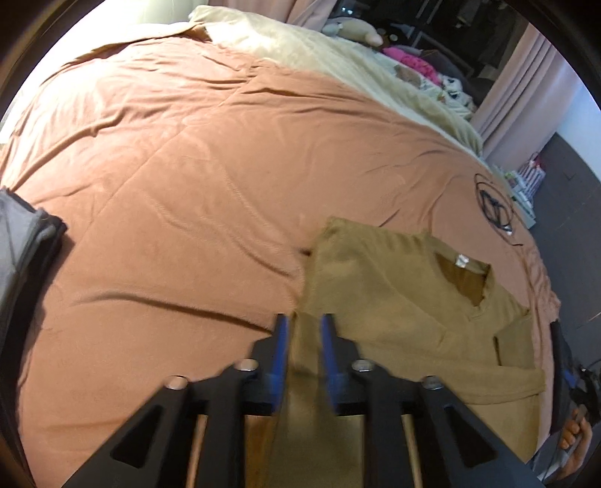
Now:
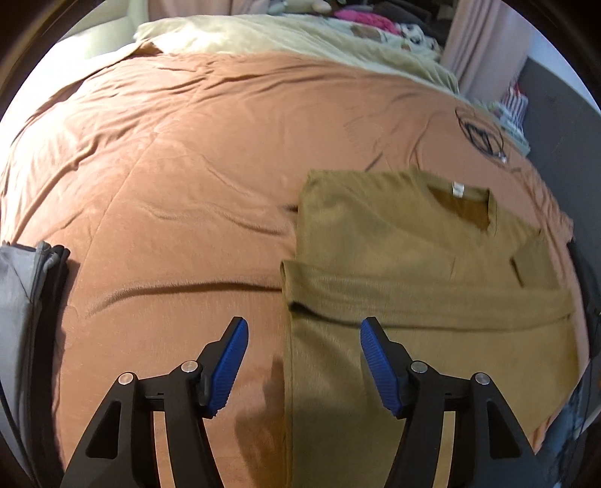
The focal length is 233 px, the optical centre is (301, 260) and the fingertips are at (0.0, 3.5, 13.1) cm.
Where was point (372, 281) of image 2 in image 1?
[367, 344]
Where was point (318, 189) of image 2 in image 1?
[335, 239]
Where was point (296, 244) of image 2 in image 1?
[303, 291]
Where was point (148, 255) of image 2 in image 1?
[148, 259]
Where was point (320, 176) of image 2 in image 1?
[340, 226]
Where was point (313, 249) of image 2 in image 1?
[318, 300]
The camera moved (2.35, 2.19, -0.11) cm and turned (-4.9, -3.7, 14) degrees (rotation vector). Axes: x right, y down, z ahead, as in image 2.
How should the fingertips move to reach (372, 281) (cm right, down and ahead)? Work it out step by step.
Match in image 1: (367, 344)
Lens distortion: too large to triangulate
Estimated depth: about 18.8 cm
Right of the camera: about 5.9 cm
Down from the camera: about 1.7 cm
Offset = (right, down, depth) - fingertips = (5.9, 1.7, 18.8) - (0.0, 3.5, 13.1) = (5.9, -1.8, 5.7) cm
Between the fingers? no
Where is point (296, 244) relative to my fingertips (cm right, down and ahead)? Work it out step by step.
Match in image 1: (303, 291)
Lens distortion: small
With the camera's turn undone = (303, 291) rotated by (4.9, 3.7, -14) degrees = (323, 268)
Shift in x = 323 - 296 = 27 px
Pixels from centre = 323 - 301 = 22 px
Depth = (focal length * move right - pixels from centre * move ahead) / shift = (233 * 2.35 - 22 * (-0.11)) / 27 = (547.55 - (-2.42)) / 27 = 549.97 / 27 = 20.4 cm
Right of the camera = (x - centre x) * depth / focal length = (296 - 301) * 20.4 / 233 = -0.4 cm
Down from the camera = (y - centre y) * depth / focal length = (244 - 260) * 20.4 / 233 = -1.4 cm
Offset = (right, down, depth) - fingertips = (-0.4, -1.4, 20.4) - (0.0, 3.5, 13.1) = (-0.4, -4.9, 7.3) cm
Between the fingers? no
